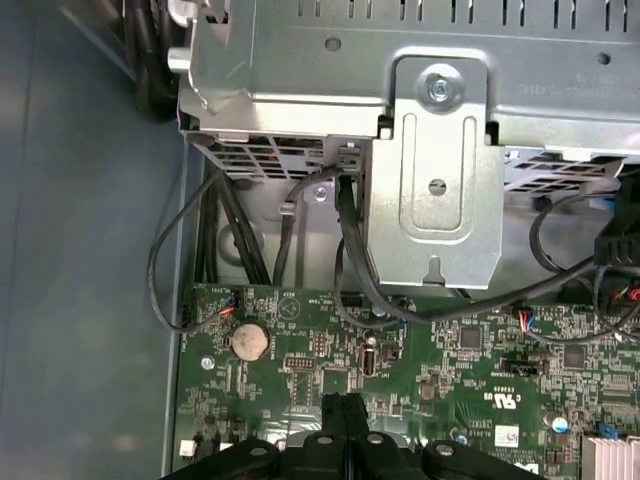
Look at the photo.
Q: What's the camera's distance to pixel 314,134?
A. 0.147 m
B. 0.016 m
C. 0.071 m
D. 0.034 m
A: A
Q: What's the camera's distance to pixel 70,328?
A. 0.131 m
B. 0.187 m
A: A
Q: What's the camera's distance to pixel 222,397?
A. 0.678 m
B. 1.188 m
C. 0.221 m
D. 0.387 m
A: C
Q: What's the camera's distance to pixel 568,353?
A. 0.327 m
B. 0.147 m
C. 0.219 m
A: C
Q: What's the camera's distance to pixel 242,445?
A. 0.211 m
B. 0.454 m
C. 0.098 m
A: C
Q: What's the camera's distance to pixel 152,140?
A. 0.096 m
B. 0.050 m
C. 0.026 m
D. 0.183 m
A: D
